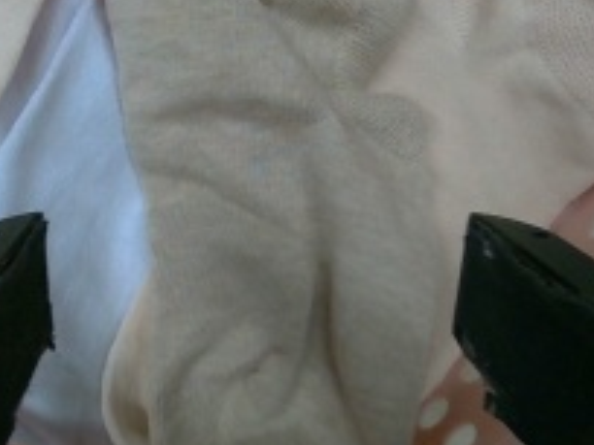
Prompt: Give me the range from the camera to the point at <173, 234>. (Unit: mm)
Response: 154

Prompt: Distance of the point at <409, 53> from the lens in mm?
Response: 168

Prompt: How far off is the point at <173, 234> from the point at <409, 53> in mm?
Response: 76

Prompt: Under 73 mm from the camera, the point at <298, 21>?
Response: nope

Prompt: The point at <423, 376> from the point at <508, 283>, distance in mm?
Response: 66

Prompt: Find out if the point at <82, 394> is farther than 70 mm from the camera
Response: yep

